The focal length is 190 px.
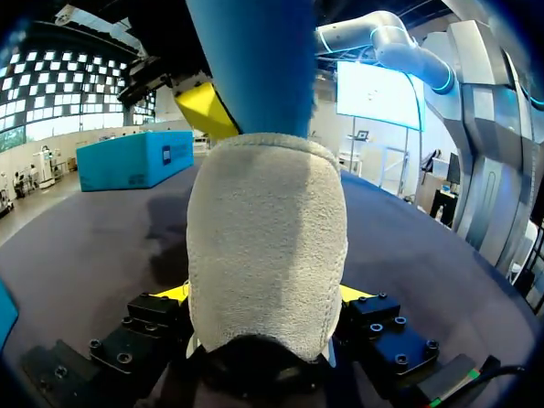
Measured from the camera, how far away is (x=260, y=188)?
2.60 inches

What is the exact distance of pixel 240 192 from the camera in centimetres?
6.6

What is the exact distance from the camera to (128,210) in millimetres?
279

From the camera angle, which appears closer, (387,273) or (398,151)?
(387,273)

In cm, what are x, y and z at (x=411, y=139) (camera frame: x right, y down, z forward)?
(241.4, -113.1, 255.8)

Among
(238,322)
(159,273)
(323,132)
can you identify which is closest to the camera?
(238,322)

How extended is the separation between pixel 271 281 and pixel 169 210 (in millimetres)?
284

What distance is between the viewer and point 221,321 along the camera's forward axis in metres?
0.06

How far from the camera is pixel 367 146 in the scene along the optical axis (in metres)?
3.28

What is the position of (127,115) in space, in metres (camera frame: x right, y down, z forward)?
(-4.846, -3.074, 4.692)

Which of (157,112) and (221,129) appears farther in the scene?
(157,112)

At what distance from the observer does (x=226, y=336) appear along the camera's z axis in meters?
0.06

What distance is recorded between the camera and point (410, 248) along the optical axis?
21.3 centimetres

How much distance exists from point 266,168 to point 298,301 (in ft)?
0.16

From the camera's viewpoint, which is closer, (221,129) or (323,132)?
(221,129)

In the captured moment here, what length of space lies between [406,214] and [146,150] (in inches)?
23.54

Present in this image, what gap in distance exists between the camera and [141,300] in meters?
0.07

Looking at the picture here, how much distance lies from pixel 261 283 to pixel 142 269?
15.8 cm

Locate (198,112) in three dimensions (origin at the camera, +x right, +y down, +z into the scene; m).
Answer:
(-0.032, -0.042, 0.075)

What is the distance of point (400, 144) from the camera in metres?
2.73

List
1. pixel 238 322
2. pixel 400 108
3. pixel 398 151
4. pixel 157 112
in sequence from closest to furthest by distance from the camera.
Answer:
pixel 238 322, pixel 400 108, pixel 398 151, pixel 157 112

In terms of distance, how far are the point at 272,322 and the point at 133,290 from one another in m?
0.14

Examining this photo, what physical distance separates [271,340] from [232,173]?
0.211 feet
